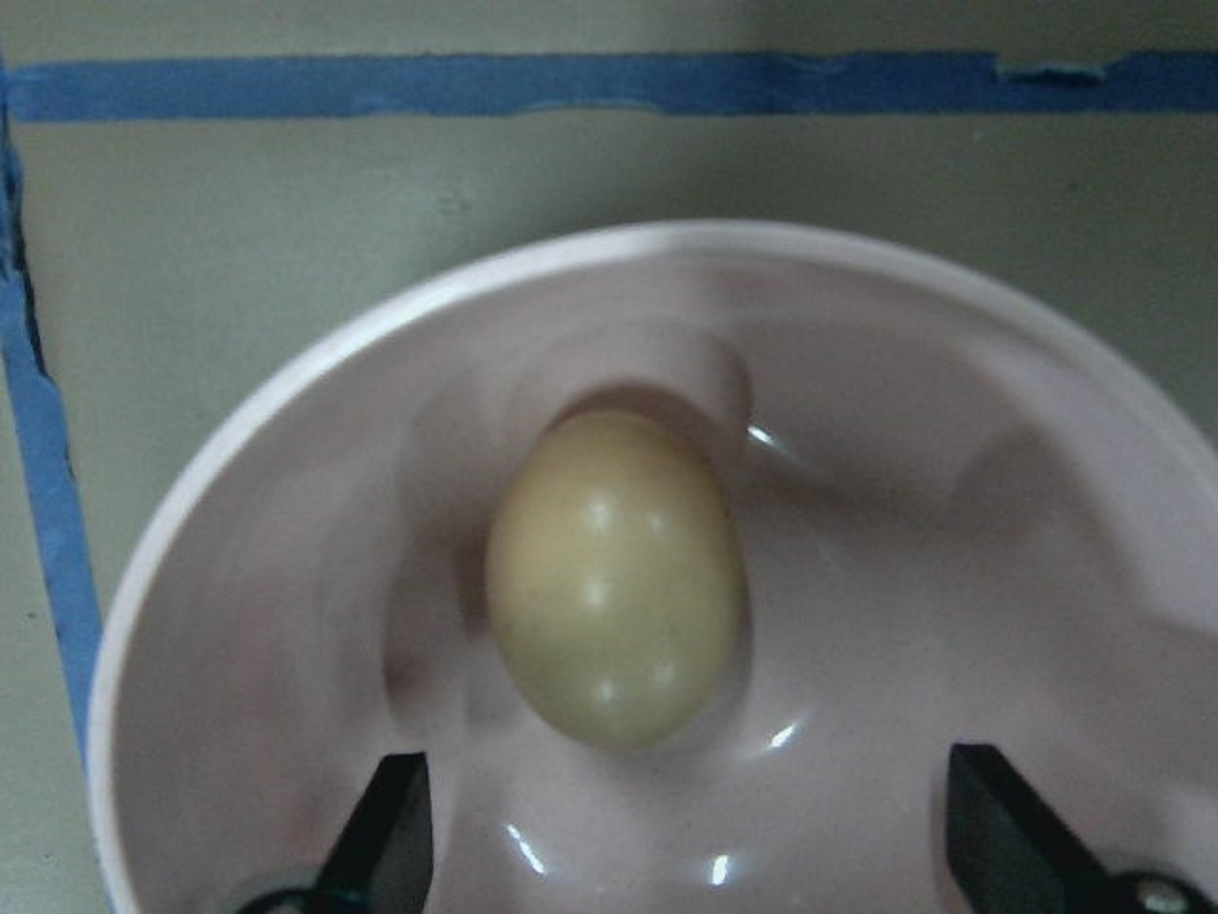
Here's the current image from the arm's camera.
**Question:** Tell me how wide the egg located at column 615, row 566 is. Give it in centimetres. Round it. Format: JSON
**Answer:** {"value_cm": 4}

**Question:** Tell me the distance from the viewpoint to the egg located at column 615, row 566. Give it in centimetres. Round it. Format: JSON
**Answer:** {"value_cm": 14}

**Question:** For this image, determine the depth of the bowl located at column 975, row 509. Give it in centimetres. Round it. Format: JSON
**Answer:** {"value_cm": 14}

